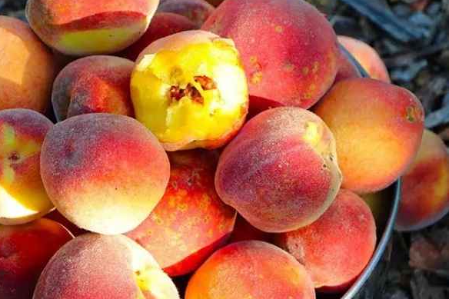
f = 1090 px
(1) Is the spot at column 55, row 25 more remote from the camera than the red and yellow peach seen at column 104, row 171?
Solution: yes
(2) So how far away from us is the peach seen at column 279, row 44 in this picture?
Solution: Maybe 58.6 cm.
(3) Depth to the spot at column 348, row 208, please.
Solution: I'd say 58.3 cm.
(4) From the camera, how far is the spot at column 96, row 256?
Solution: Around 52.6 cm.
